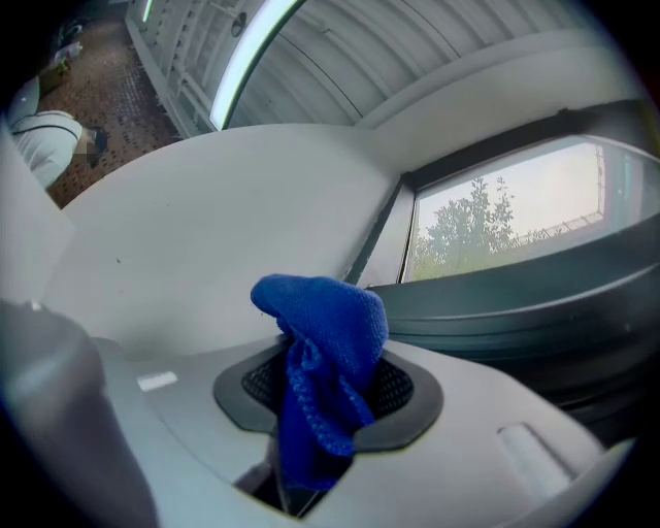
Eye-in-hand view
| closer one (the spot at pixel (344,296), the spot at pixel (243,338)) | The spot at pixel (344,296) |
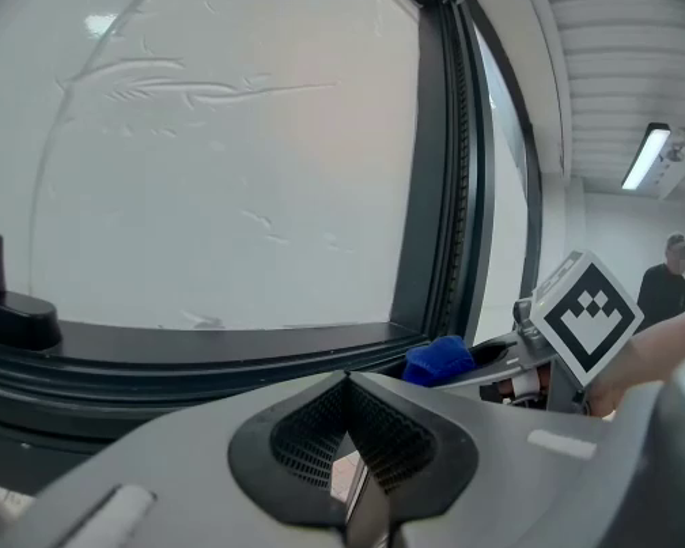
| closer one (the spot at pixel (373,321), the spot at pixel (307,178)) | The spot at pixel (307,178) |
